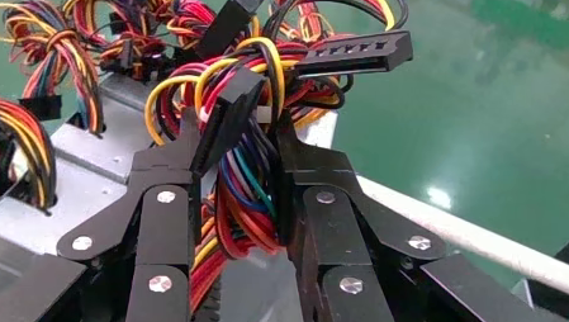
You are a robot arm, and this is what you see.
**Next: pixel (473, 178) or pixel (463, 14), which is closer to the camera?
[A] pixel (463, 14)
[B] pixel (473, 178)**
[B]

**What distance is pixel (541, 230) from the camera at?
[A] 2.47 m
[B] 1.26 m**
[A]

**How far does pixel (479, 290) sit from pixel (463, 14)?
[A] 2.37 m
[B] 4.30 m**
[B]

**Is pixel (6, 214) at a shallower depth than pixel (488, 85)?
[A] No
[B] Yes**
[B]

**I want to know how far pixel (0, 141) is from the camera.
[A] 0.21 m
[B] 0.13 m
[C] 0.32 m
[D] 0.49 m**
[C]

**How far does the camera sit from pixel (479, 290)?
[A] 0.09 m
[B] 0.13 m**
[A]

